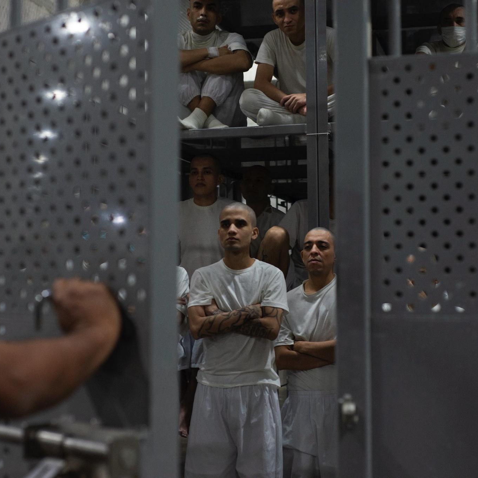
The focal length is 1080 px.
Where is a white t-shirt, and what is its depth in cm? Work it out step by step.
Position in the image: (235, 345)
Opposite edges: (238, 271), (238, 385)
Span in pixels = 385 - 271 = 114 px
True span ≈ 51.6 cm
Depth = focal length × true span / span in pixels = 1080 × 51.6 / 114 = 488.8 cm
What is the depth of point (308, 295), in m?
4.891
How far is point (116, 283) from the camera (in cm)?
282.5
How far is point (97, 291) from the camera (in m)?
2.817
